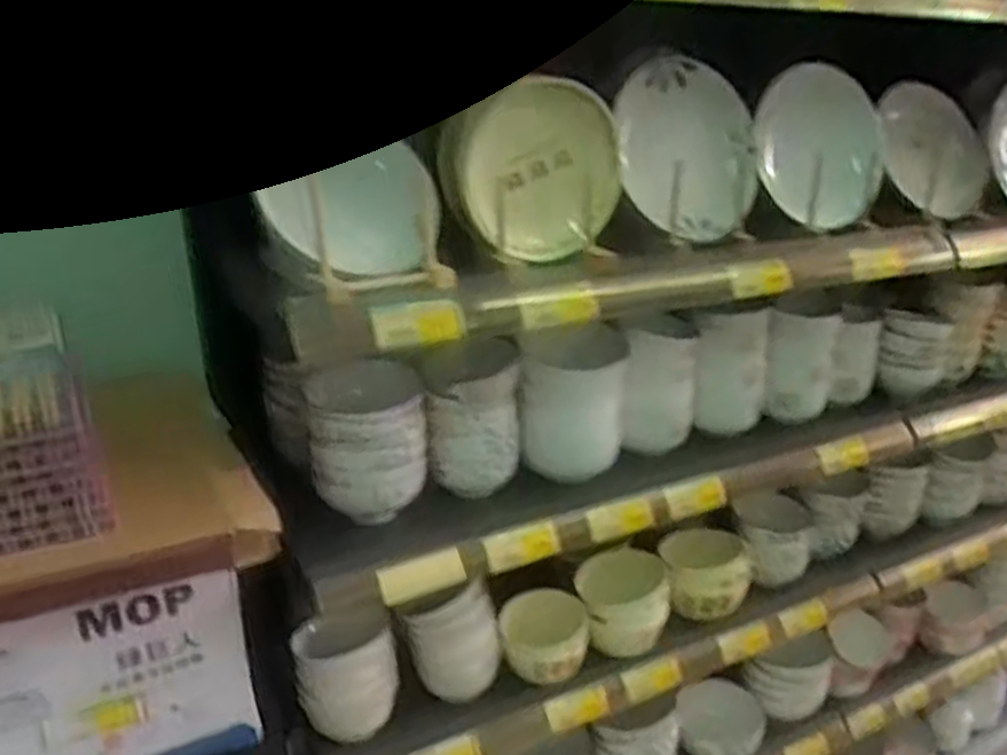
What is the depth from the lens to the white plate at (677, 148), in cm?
102.4
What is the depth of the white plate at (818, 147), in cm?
108.8
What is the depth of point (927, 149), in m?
1.20
